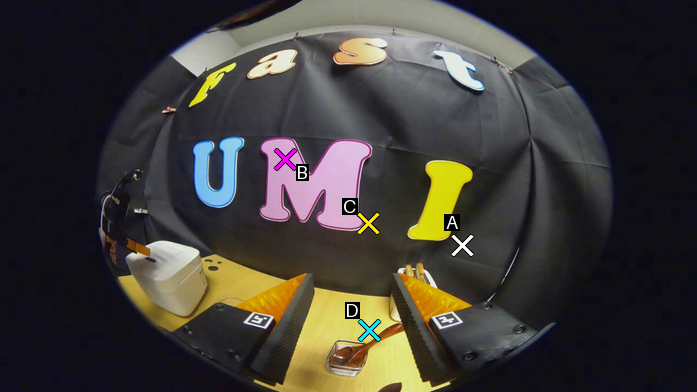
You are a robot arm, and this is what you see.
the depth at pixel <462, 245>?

Approximately 51.0 cm.

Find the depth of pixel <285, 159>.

Approximately 50.2 cm.

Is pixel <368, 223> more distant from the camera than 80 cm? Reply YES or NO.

NO.

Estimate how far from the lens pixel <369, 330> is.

Approximately 38.9 cm.

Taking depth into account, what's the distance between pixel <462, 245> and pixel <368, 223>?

Approximately 36.0 cm.

